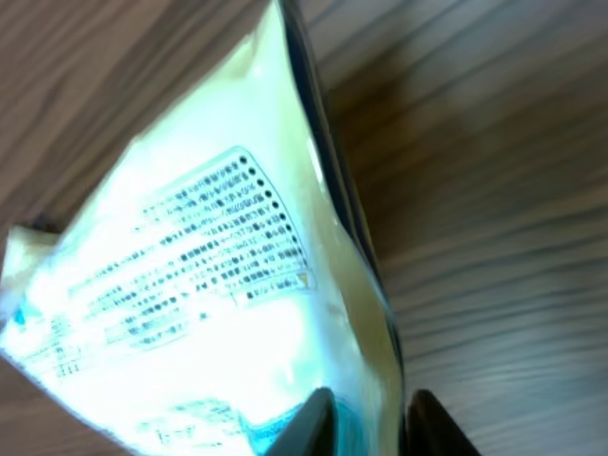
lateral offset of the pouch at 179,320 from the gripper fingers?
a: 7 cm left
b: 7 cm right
a
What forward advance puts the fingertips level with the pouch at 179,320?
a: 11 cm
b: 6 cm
b
